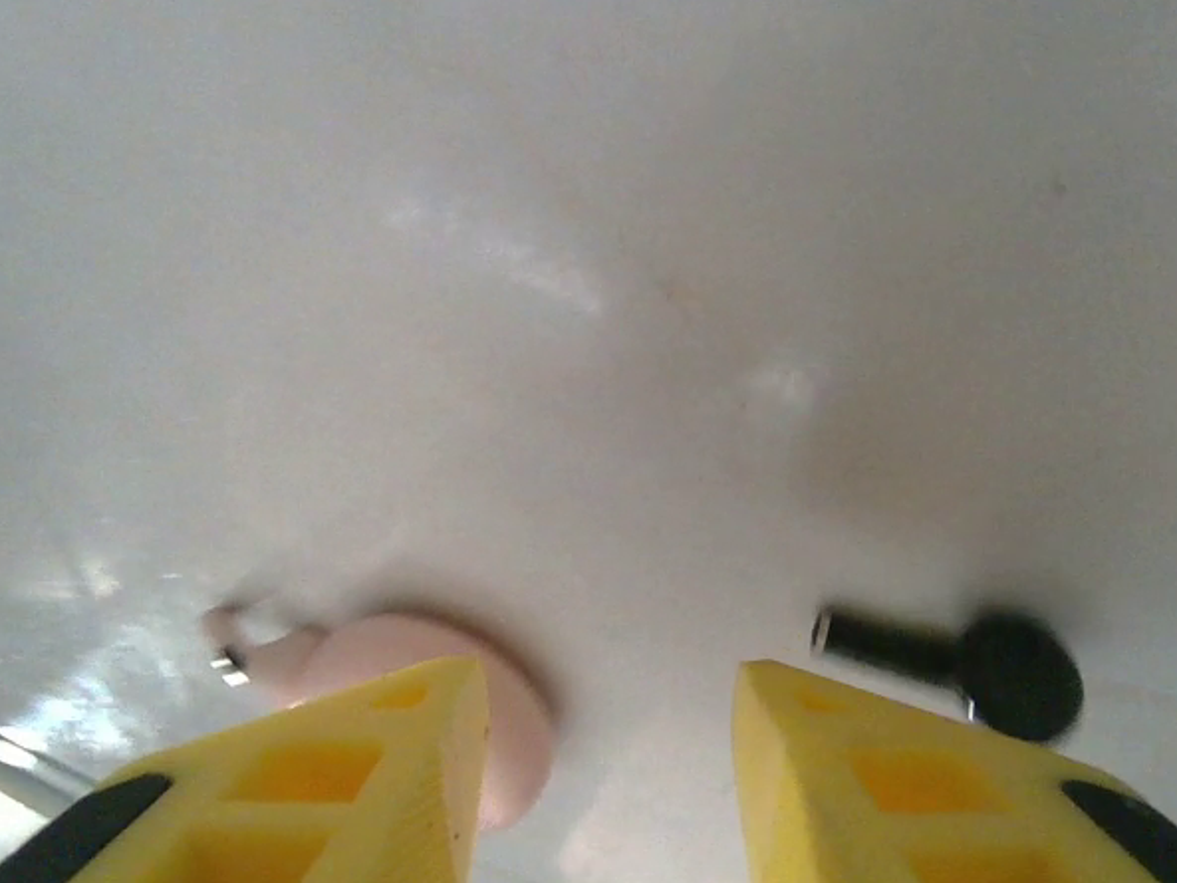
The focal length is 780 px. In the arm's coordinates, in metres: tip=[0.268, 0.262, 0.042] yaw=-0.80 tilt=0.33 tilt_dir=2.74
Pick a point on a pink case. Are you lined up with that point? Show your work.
Pink case: at (517, 729)
Going straight down, the gripper lands at: (663, 549)
Error right in the image ≈ -0.023 m
Error up in the image ≈ -0.041 m
Image right, in the arm's axes = (cos(yaw), sin(yaw)) = (cos(-0.80), sin(-0.80)) = (0.697, -0.717)
Image up, in the arm's axes = (-sin(yaw), cos(yaw)) = (0.717, 0.697)
Move = error right * image right + error up * image up = -0.023 * (0.697, -0.717) + (-0.041) * (0.717, 0.697) = (-0.045, -0.012) m
Target = tip + move = (0.268, 0.262) + (-0.045, -0.012) = (0.223, 0.250) m
Length of the move = sqrt((-0.045)^2 + (-0.012)^2) = 0.047 m
Lined up (within 0.02 m)? 0.047 >= 0.02, so no
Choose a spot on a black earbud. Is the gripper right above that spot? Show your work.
Black earbud: at (961, 665)
Going straight down, the gripper lands at: (663, 549)
Error right in the image ≈ 0.042 m
Error up in the image ≈ -0.006 m
Image right, in the arm's axes = (cos(yaw), sin(yaw)) = (cos(-0.80), sin(-0.80)) = (0.697, -0.717)
Image up, in the arm's axes = (-sin(yaw), cos(yaw)) = (0.717, 0.697)
Move = error right * image right + error up * image up = 0.042 * (0.697, -0.717) + (-0.006) * (0.717, 0.697) = (0.025, -0.034) m
Target = tip + move = (0.268, 0.262) + (0.025, -0.034) = (0.293, 0.228) m
Length of the move = sqrt(0.025^2 + (-0.034)^2) = 0.042 m
Lined up (within 0.02 m)? 0.042 >= 0.02, so no
